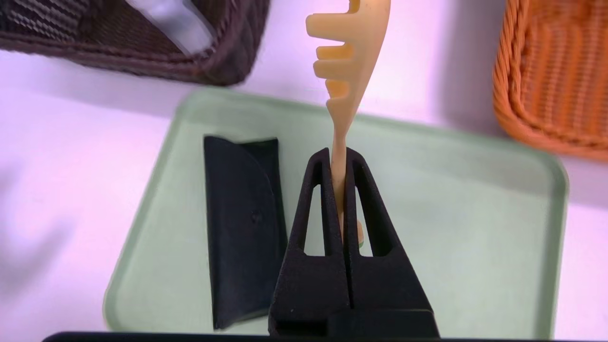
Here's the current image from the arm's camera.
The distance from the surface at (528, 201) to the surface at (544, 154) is 4 centimetres.
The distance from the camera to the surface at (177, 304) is 30 centimetres.
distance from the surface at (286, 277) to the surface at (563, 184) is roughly 29 centimetres
